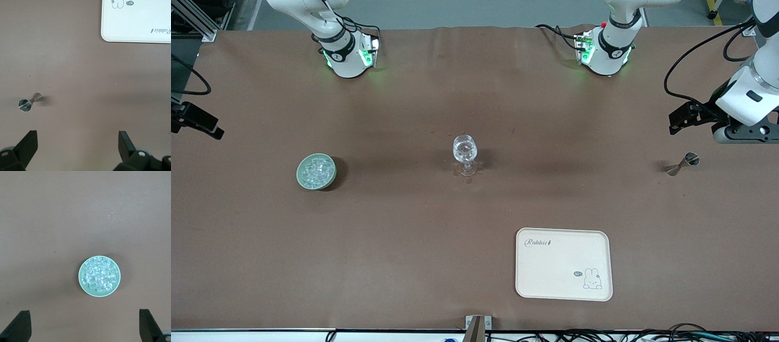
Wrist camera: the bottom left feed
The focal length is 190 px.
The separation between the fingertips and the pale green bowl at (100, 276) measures 445 mm.
